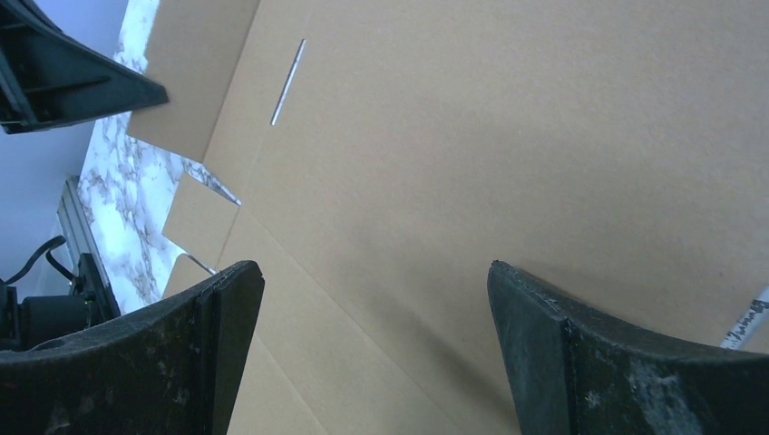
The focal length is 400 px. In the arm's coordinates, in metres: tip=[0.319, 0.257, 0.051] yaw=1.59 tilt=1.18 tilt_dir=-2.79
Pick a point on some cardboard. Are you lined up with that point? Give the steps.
Cardboard: pixel (519, 133)
Where the gripper would land if it went straight down: (427, 273)
Offset right in the picture ≈ 0.047 m
Offset up in the picture ≈ 0.053 m
Picture right, in the arm's axes = (cos(yaw), sin(yaw)) = (cos(1.59), sin(1.59)) = (-0.019, 1.000)
Picture up, in the arm's axes = (-sin(yaw), cos(yaw)) = (-1.000, -0.019)
Move = offset right × picture right + offset up × picture up = 0.047 × (-0.019, 1.000) + 0.053 × (-1.000, -0.019) = (-0.054, 0.046) m
Target = tip + move = (0.319, 0.257) + (-0.054, 0.046) = (0.265, 0.303) m
Length of the move = √((-0.054)² + 0.046²) = 0.071 m
Lined up (within 0.02 m)? 0.071 ≥ 0.02, so no
